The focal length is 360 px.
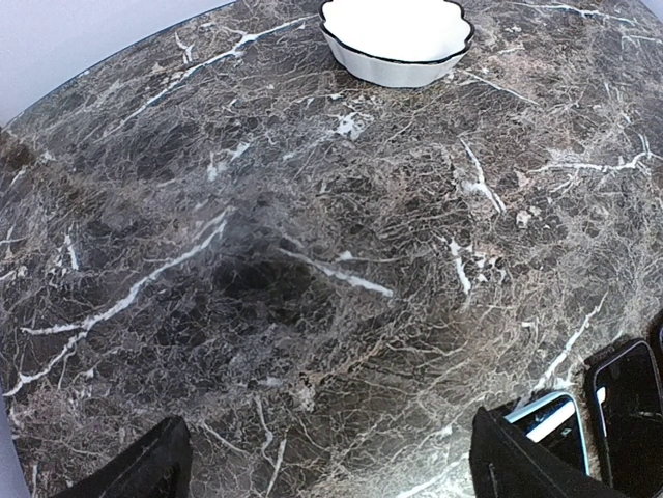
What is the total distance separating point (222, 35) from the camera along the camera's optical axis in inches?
13.02

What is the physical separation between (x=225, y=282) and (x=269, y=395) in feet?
0.277

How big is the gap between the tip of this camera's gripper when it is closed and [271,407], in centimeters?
13.9

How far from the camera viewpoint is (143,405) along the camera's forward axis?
22.0 cm

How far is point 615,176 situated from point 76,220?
50.9 centimetres

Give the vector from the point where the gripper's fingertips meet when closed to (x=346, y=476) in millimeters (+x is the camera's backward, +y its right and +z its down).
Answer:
(-108, 13, 94)

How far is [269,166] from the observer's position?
273mm

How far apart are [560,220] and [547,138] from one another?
82 millimetres

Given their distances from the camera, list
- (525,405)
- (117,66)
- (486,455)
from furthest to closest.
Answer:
(117,66), (525,405), (486,455)

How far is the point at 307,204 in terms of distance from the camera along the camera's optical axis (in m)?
0.260

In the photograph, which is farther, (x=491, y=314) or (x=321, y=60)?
(x=321, y=60)

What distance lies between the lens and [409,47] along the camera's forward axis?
0.297 meters

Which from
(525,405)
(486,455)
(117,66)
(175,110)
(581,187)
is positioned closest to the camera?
(486,455)

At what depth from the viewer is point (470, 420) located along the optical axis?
20.6 cm

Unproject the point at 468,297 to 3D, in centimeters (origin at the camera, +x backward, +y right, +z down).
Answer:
(-23.3, 10.2, 3.3)

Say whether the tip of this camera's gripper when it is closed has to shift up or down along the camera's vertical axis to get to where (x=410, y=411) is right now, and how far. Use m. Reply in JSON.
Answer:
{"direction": "down", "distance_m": 0.051}

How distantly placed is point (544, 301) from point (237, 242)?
0.232 meters

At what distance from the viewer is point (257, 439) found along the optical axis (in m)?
0.211

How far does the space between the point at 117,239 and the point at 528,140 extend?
0.365m

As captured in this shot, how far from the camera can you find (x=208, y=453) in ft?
0.684

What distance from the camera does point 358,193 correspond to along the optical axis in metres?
0.261

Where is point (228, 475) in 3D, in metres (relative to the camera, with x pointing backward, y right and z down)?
(-0.203, -0.064, 0.153)

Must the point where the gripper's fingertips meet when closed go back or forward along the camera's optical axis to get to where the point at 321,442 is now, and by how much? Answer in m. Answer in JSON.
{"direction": "forward", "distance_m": 0.116}

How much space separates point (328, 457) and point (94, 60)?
517 mm

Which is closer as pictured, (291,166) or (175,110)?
(291,166)

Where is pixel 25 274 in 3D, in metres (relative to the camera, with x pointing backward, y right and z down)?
(-0.258, -0.286, 0.023)
